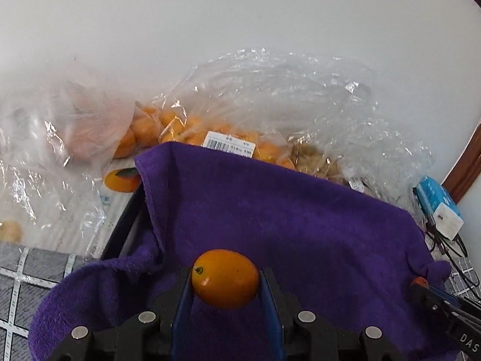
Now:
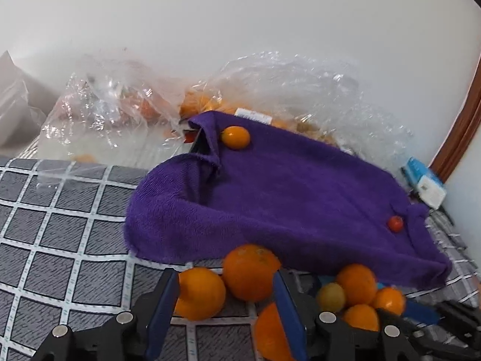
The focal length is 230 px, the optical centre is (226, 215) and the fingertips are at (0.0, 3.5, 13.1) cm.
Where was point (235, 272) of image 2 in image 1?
out of view
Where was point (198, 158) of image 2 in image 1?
[113, 268]
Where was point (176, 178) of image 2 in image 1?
[74, 312]
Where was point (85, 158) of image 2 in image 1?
[9, 228]
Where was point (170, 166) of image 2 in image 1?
[67, 292]
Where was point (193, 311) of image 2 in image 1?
out of view
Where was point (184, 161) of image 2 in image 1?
[91, 274]
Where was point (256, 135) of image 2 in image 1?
[230, 177]
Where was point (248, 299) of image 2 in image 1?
out of view
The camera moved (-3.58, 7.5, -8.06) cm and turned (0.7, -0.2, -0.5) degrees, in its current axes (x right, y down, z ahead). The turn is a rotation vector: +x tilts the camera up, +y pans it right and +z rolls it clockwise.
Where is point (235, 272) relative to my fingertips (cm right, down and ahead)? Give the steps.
Match in image 1: out of view, so can't triangulate
Estimated depth ≈ 14.1 cm
Right of the camera = (x − centre x) × depth ÷ focal length = (235 − 226) × 14.1 ÷ 230 = 0.6 cm
Down from the camera = (y − centre y) × depth ÷ focal length = (272 − 215) × 14.1 ÷ 230 = 3.5 cm
From the fingertips = (right, down, depth) − fingertips = (0.6, 3.5, 14.1) − (0.0, 3.5, 13.1) = (0.6, 0.0, 1.0) cm
Would closing now pinch that exact spot? maybe
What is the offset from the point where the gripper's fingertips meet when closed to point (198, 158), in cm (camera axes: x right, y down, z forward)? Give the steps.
Match in image 1: (113, 268)
Lens distortion: large, but it has little effect on this depth
Corrected for the turn = (113, 268) rotated by (-0.7, 0.2, 0.5) degrees = (113, 270)
Disparity in y = 270 − 158 = 112 px
Pixels from centre = 270 − 215 = 55 px
Depth = (focal length × move down − pixels from centre × move ahead) ÷ disparity = (230 × 7.5 − 55 × (-8.06)) ÷ 112 = (1725 − (-443.3)) ÷ 112 = 2168.3 ÷ 112 = 19.4 cm
Right of the camera = (x − centre x) × depth ÷ focal length = (198 − 226) × 19.4 ÷ 230 = -2.4 cm
Down from the camera = (y − centre y) × depth ÷ focal length = (158 − 215) × 19.4 ÷ 230 = -4.8 cm
From the fingertips = (right, down, depth) − fingertips = (-2.4, -4.8, 19.4) − (0.0, 3.5, 13.1) = (-2.4, -8.3, 6.3) cm
Would closing now pinch that exact spot? no
